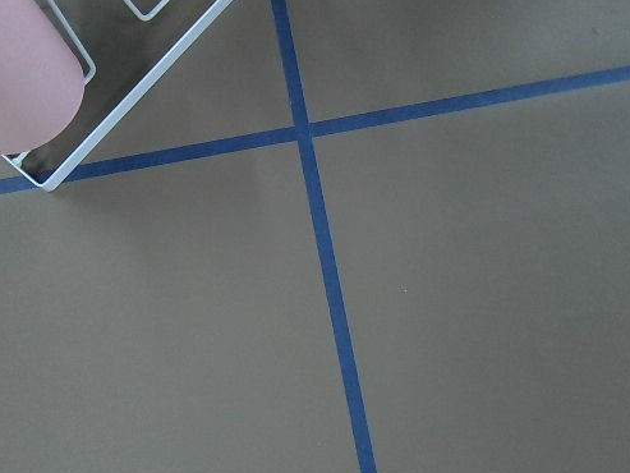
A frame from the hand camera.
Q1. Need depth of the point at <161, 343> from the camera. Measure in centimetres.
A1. Roughly 37.6 centimetres.

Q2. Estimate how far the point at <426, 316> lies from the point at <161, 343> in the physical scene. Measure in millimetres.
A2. ~171 millimetres

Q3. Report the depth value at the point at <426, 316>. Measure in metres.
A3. It's roughly 0.385 metres from the lens.

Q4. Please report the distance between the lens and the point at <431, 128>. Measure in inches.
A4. Around 15.9 inches.

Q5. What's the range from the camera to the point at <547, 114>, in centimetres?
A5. Roughly 40.7 centimetres.

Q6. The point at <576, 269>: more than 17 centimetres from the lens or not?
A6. yes

